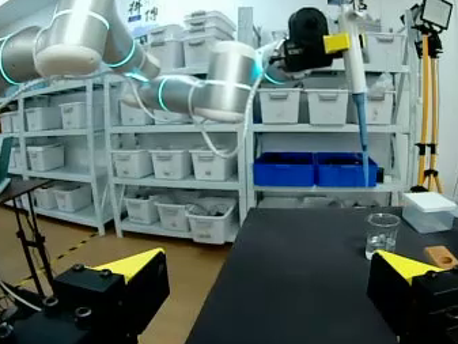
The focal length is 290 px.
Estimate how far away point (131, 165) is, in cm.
209.1
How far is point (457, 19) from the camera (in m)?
2.150
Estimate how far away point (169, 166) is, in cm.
209.5
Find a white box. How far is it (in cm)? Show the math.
Location: (326, 104)
Endpoints: (309, 107), (345, 107)
Apparent size = 345 − 309 = 36 px
Real size ≈ 24.1 cm
Distance = focal length × real size / apparent size = 290 × 24.1 / 36 = 194.1 cm
